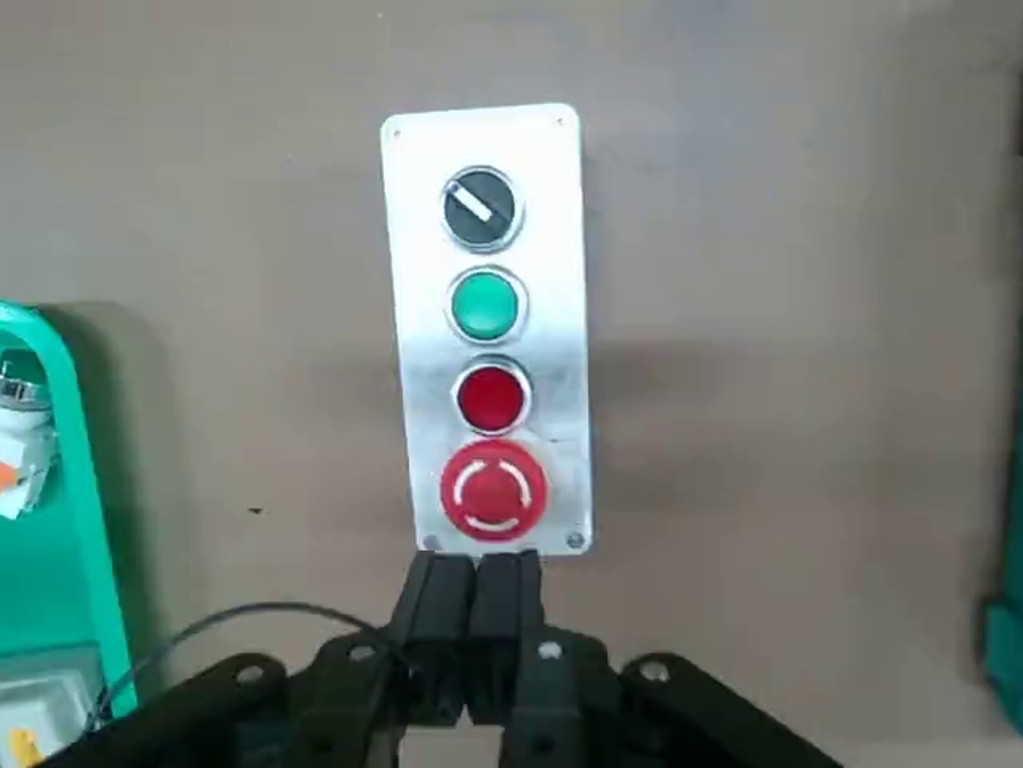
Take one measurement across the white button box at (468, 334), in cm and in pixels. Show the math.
Real span ≈ 7.0 cm
Edges: (396, 339), (585, 327)
Span in pixels = √((585 - 396)² + (339 - 327)²) = 189 px
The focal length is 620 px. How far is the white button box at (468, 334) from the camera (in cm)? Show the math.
Depth = focal length × real span / span in pixels = 620 × 7.0 / 189 = 23.0 cm
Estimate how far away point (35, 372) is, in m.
0.301
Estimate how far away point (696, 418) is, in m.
0.299
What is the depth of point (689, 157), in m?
0.275
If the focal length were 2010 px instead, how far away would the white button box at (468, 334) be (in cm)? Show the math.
Depth = focal length × real span / span in pixels = 2010 × 7.0 / 189 = 74.4 cm
